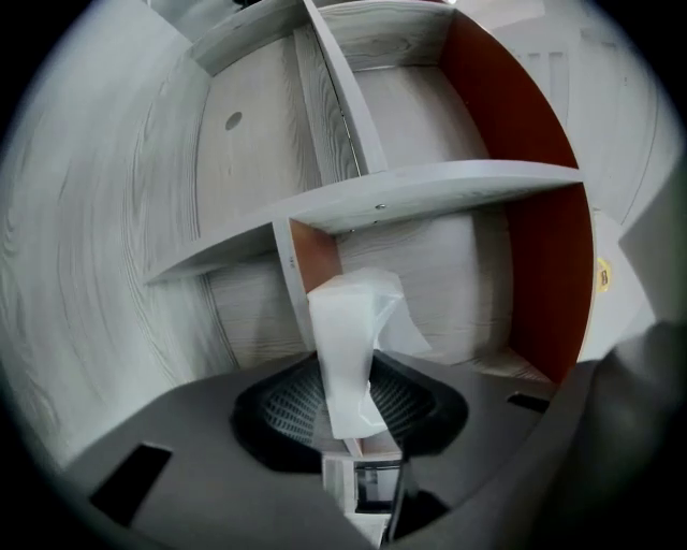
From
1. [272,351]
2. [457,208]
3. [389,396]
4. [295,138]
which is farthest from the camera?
[272,351]

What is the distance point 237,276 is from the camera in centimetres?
25.5

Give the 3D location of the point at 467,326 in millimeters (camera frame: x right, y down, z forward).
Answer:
(189, 83, 212)

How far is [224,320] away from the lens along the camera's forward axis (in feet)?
0.90

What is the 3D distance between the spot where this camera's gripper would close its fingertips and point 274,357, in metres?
0.24

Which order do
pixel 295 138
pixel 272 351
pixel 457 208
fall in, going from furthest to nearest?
pixel 272 351 → pixel 295 138 → pixel 457 208

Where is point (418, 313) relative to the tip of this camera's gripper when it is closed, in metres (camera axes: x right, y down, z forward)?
(0.097, 0.005, 0.112)

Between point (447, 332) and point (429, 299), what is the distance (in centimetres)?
6.5

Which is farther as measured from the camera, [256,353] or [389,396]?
[256,353]

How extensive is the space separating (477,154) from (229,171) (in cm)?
42.1

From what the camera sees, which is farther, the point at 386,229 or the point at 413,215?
the point at 386,229

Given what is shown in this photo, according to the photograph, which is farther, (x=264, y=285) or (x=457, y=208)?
(x=264, y=285)

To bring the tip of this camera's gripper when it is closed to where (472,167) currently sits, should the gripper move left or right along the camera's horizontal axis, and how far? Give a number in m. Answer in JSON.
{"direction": "right", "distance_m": 0.068}

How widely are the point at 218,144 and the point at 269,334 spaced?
1.304 ft

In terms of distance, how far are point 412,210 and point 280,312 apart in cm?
23.9

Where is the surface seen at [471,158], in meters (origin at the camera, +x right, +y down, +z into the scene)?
(0.190, -0.174, 0.178)

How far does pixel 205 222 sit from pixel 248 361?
0.960 ft

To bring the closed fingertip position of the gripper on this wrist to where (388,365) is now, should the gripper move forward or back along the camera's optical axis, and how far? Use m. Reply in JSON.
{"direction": "back", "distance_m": 0.032}

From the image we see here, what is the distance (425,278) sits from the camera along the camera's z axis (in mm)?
214

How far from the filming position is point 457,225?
195mm

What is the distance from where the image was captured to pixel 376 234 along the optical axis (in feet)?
0.70

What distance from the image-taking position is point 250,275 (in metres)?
0.25

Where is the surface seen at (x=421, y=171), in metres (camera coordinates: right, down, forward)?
(0.043, -0.058, 0.078)

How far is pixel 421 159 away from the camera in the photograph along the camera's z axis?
0.19m

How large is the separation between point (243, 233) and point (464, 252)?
25.8 cm

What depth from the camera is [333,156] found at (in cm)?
20.5

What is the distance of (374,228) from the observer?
0.702 feet
